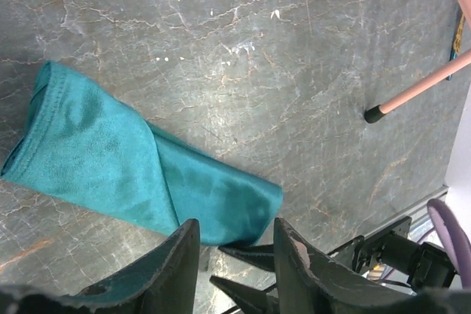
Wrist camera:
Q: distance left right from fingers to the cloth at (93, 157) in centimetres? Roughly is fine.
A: left by 10
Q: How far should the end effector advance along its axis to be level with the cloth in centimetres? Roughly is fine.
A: 7
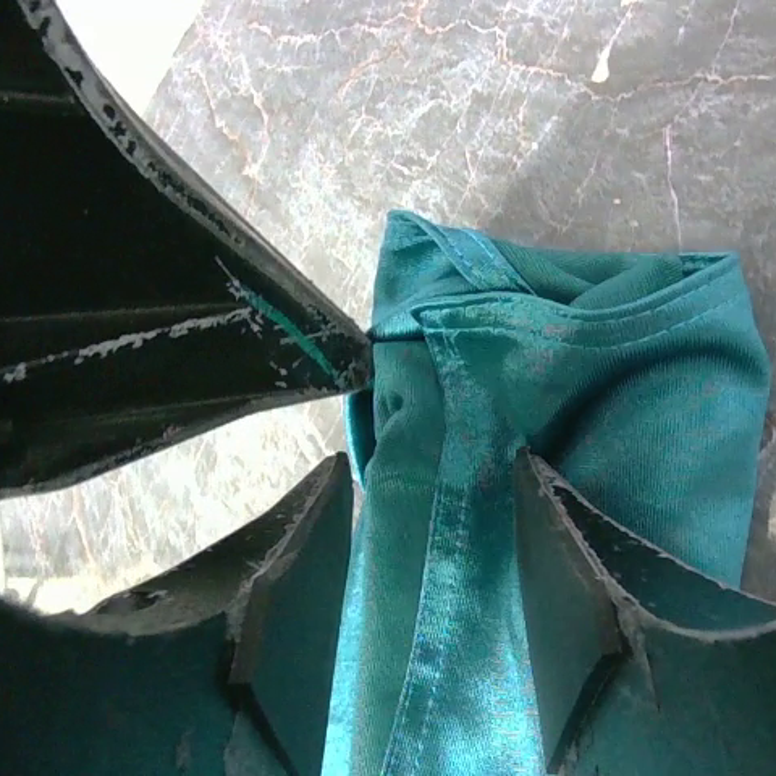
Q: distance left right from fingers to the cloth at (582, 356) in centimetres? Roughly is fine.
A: right by 3
